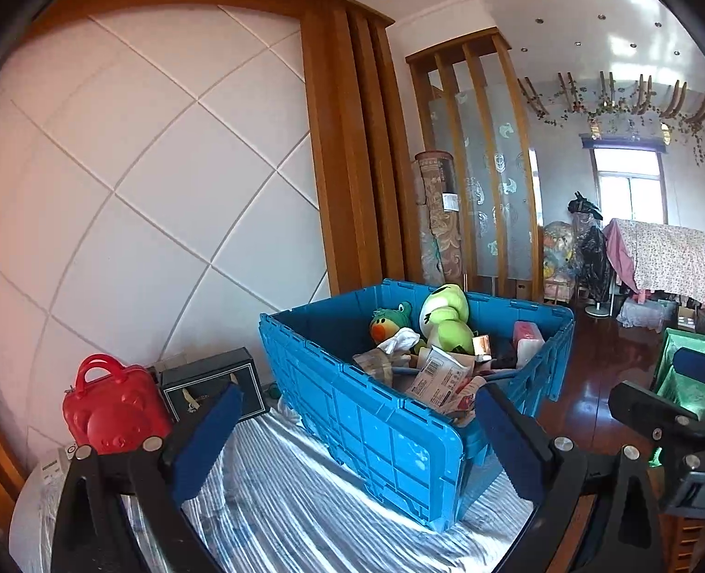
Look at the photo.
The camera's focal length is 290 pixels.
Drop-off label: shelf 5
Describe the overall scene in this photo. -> A large blue plastic crate holding plush toys and assorted packages sits on a shiny silver covering, with a red case and a black box to its left. Behind it are a white wall with a diamond pattern and wooden trim, and the room extends back to a bright window on the right. Dark gripper parts frame the bottom of the view.
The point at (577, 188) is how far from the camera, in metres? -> It's roughly 2.662 metres from the lens.
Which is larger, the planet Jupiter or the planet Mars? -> Jupiter is much larger than Mars.
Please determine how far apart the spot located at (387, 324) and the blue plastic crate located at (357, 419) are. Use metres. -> 0.421 metres or so.
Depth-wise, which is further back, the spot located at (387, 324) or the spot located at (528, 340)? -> That would be the spot located at (387, 324).
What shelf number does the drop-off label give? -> The label gives shelf 5.
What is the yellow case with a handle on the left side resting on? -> The case with a handle is actually red, and it rests on the shiny silver covering.
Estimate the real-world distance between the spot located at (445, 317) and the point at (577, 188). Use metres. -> ~3.725 metres
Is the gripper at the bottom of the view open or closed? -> The gripper is open, with its two fingers spread well apart.
